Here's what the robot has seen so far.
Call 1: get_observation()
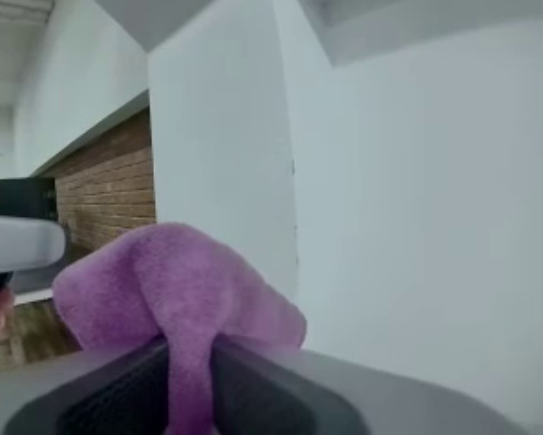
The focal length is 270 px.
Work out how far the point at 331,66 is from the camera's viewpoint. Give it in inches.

Approx. 20.8 inches.

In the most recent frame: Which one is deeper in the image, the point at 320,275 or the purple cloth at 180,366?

The point at 320,275.

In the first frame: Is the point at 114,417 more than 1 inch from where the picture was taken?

Yes.

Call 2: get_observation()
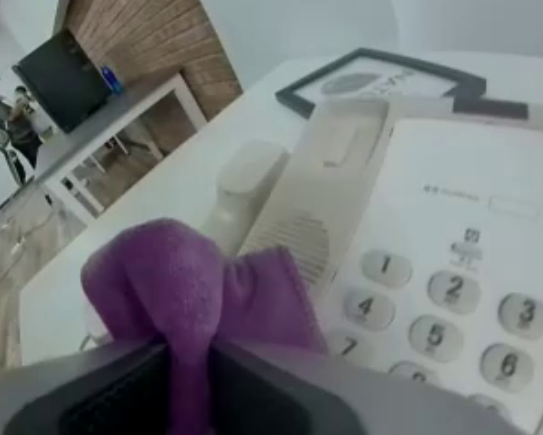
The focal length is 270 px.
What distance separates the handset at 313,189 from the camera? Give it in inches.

Approx. 6.3 inches.

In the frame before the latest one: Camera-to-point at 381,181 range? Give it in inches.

Approx. 20.4 inches.

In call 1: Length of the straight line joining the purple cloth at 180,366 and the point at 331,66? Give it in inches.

Approx. 23.0 inches.

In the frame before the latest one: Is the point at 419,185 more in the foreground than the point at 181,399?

No.

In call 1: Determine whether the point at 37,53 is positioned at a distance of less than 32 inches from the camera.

No.

